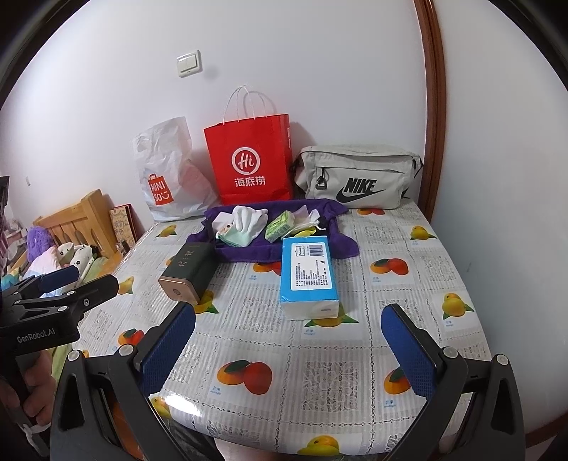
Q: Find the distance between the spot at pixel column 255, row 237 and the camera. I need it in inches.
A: I'd say 21.3 in.
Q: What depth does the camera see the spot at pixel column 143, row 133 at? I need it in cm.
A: Its depth is about 47.3 cm.
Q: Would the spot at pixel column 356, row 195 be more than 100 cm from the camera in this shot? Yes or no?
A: No
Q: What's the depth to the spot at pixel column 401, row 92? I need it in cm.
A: I'd say 52.0 cm.
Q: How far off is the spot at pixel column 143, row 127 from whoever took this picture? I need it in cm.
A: 62.7 cm, roughly.
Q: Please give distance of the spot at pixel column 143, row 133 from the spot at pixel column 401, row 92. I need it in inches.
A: About 31.8 in apart.
